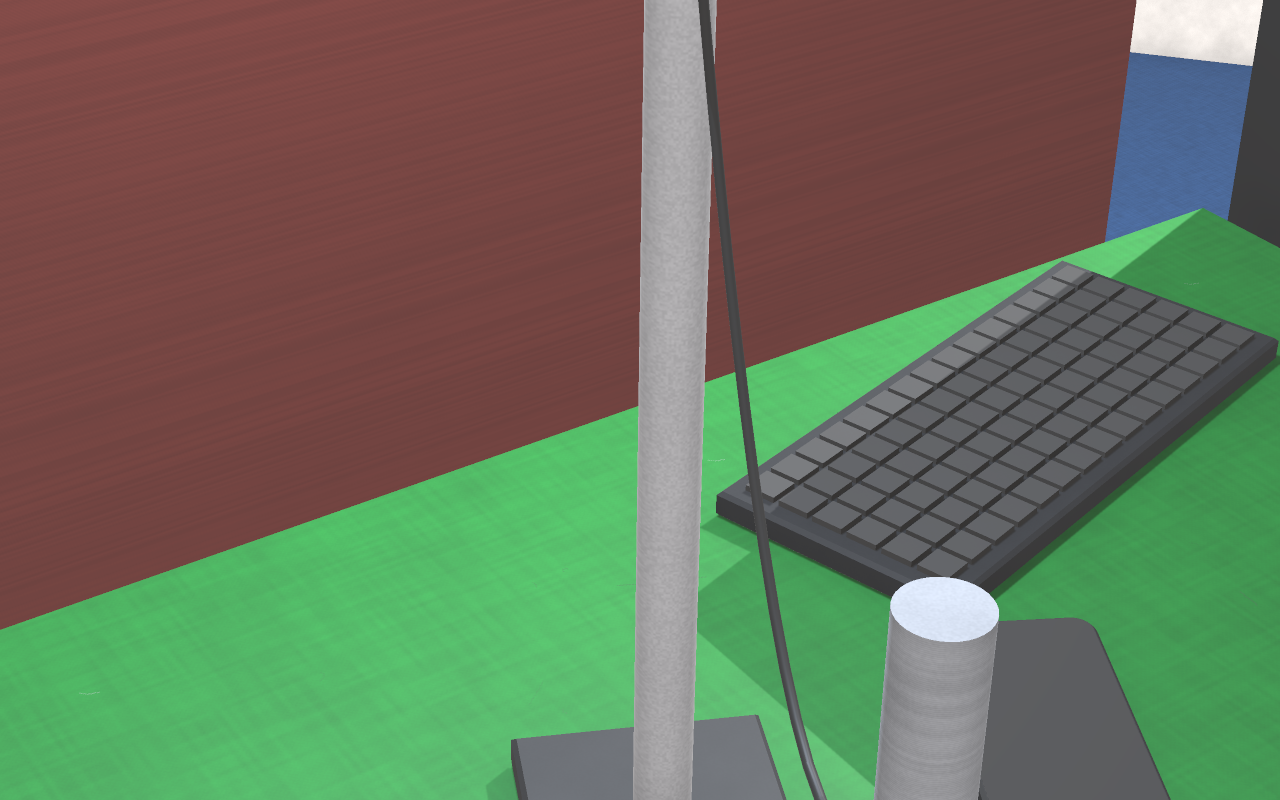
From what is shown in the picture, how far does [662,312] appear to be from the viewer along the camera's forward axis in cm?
76.1

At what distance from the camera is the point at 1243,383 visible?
1191 mm

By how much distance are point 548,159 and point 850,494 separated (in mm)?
238

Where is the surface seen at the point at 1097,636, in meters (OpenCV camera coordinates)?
(0.195, 0.101, 1.002)

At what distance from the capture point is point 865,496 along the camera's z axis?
107.4 cm

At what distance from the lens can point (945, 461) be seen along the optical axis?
1.100 m

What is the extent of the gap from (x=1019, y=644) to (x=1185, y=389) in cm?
22.3

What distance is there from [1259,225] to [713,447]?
0.427 metres

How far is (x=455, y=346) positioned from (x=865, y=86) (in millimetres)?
273

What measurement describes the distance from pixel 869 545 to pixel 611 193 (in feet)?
0.868

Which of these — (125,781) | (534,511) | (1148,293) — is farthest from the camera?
(1148,293)

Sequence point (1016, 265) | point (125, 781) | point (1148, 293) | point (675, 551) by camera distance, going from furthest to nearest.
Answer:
point (1016, 265) > point (1148, 293) > point (125, 781) > point (675, 551)

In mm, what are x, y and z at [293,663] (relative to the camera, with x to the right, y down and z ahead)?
(-146, 111, 992)

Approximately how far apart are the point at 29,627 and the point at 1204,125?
2664mm

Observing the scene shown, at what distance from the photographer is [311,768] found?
0.935 metres

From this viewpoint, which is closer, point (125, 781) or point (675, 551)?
point (675, 551)

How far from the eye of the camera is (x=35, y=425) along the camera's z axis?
3.519ft

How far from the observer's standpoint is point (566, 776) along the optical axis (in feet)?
2.988

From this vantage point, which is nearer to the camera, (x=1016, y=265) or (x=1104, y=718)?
(x=1104, y=718)

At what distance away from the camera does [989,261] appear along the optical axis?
140.5cm

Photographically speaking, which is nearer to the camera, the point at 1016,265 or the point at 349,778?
the point at 349,778

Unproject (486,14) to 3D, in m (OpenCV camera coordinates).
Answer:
(-0.073, -0.183, 1.114)

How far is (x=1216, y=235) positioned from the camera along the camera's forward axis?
1.334 metres
